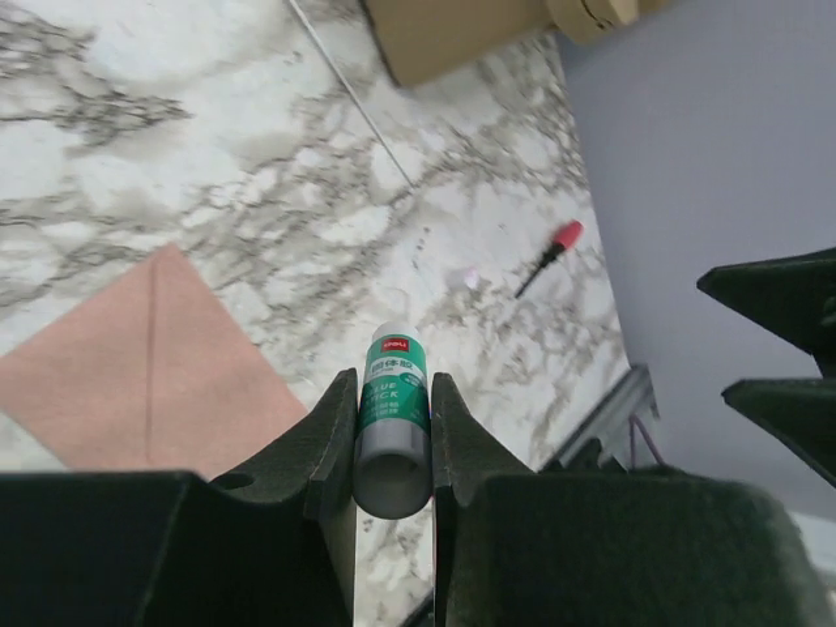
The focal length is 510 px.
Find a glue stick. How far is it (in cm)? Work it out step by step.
Pixel: (393, 418)
Edge pixels: (358, 421), (429, 421)
Size in the image = 429 - 358 = 71 px
Physical size: about 1.4 cm
Depth = focal length * physical size / size in the image = 510 * 1.4 / 71 = 10.1 cm
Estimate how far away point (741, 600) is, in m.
0.030
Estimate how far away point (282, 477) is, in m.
0.075
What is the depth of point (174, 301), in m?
0.280
